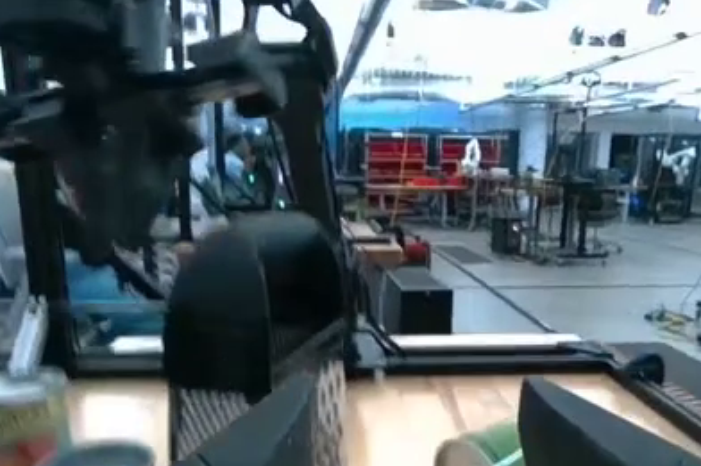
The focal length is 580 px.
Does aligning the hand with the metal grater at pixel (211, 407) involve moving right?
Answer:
no
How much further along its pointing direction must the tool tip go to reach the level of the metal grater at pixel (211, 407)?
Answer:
~5.3in
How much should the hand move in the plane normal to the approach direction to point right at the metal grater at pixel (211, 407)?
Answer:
left 3.3in, down 3.1in
